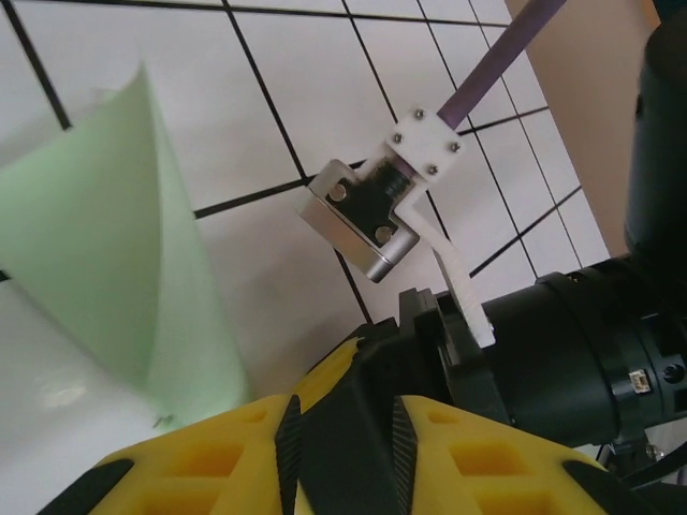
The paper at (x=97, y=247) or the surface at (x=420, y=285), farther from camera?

surface at (x=420, y=285)

